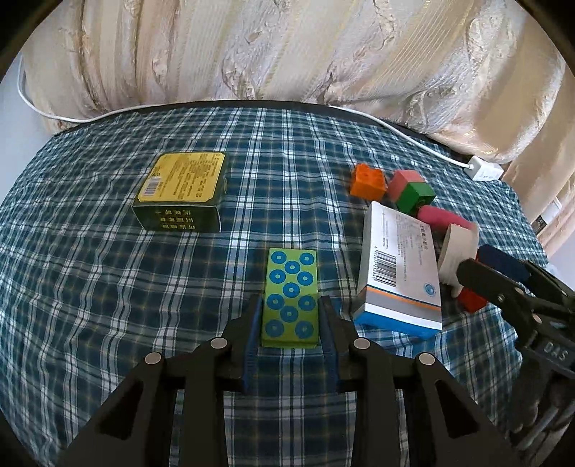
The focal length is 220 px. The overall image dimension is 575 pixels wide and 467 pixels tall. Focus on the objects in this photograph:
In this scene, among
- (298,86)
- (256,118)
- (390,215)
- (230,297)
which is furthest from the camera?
(298,86)

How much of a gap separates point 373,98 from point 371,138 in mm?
97

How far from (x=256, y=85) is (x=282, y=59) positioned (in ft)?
0.222

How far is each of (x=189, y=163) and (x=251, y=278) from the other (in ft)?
0.340

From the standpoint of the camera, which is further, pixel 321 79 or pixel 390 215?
pixel 321 79

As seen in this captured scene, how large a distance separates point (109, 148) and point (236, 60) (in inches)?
9.28

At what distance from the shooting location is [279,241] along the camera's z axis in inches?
6.40

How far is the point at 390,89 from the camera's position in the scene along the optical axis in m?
0.276

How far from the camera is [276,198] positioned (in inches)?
7.42

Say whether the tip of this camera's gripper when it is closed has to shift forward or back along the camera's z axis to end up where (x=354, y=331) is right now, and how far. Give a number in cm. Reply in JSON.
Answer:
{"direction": "back", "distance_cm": 4.5}

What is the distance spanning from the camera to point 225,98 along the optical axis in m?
0.322

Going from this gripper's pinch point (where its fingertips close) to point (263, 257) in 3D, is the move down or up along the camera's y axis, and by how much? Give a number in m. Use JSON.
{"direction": "up", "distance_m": 0.025}

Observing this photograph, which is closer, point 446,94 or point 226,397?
point 226,397

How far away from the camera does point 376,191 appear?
0.196m

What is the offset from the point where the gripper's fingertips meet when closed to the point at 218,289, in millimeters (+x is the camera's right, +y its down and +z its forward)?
(-44, -5, 3)

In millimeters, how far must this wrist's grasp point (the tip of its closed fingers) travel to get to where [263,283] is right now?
20

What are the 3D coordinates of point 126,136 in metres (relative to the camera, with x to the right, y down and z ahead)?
(-0.235, -0.155, 0.229)

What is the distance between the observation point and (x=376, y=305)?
0.120 meters

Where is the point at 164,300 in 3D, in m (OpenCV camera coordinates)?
(-0.079, 0.037, 0.122)

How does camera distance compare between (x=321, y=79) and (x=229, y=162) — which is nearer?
(x=229, y=162)

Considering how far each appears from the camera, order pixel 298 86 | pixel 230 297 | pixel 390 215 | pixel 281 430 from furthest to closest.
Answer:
pixel 298 86
pixel 390 215
pixel 230 297
pixel 281 430

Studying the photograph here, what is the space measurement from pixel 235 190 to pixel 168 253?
8.2 centimetres

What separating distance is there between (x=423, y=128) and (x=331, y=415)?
1.483 ft

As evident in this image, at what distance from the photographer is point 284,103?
327 mm

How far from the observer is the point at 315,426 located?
0.092 m

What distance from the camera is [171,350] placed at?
0.104 m

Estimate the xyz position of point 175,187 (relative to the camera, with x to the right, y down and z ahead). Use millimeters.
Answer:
(-80, -40, 139)
